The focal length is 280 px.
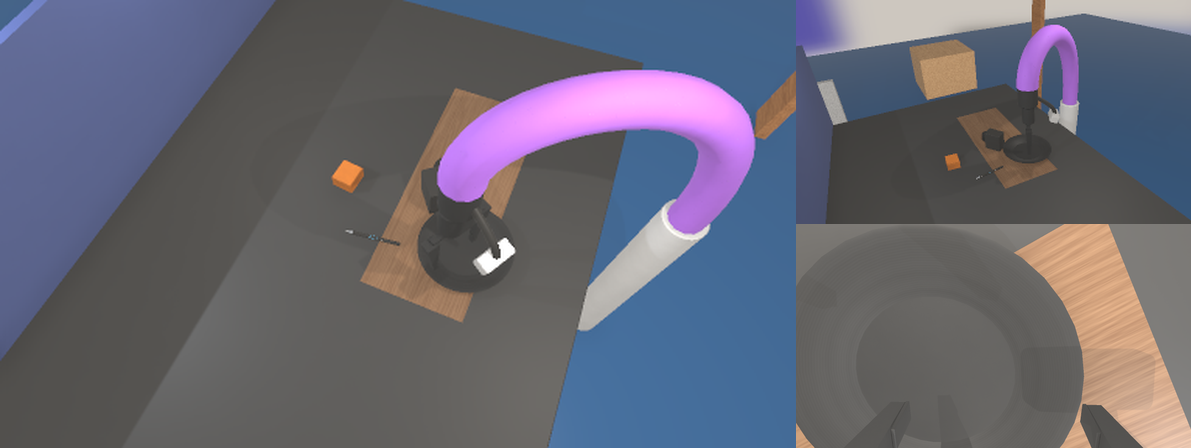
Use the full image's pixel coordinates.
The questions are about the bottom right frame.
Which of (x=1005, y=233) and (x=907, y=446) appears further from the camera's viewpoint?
(x=907, y=446)

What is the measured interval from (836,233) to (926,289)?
0.061 m

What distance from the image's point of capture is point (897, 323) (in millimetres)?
174

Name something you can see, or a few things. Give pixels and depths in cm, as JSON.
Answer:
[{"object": "plate", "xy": [930, 346], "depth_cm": 17.8}]

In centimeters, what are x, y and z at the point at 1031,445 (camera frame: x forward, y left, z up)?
(18.7, -2.5, -7.3)

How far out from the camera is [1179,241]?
0.526ft

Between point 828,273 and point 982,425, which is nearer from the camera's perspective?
point 828,273

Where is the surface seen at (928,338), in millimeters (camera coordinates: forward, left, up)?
(177, 41, -2)

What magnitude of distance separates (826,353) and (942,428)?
89mm

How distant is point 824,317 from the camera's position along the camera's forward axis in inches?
6.47

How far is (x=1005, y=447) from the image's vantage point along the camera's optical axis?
193 millimetres

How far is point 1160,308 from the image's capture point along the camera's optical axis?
6.79 inches

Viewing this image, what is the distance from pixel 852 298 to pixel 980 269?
0.077 m

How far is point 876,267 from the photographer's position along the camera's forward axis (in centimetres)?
15.4

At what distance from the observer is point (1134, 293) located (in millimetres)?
170

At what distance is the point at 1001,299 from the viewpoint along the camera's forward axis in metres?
0.161

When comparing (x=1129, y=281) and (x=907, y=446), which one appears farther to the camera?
(x=907, y=446)

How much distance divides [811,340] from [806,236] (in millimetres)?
61
